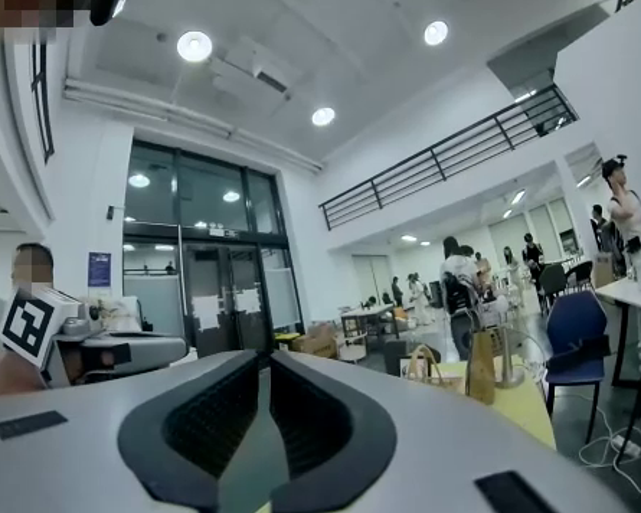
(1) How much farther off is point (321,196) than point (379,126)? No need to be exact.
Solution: My estimate is 1.0 m.
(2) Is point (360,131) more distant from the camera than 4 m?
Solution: yes
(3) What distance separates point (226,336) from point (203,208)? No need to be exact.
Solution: Estimated: 2.4 m.
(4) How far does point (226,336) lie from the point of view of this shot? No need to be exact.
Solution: Around 3.4 m.
